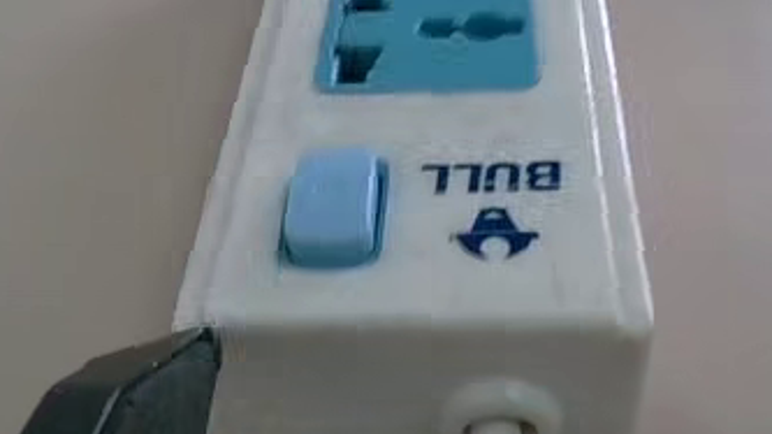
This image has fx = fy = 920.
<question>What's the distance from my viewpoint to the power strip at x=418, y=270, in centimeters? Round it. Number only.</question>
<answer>11</answer>
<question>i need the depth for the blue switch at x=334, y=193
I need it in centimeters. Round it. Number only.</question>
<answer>12</answer>
